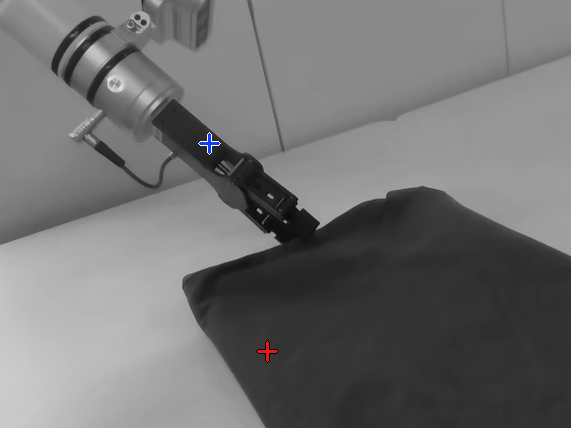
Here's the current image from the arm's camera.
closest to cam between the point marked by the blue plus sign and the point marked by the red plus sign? It looks like the point marked by the red plus sign is nearer.
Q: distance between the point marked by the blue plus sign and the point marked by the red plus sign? My estimate is 17.4 cm.
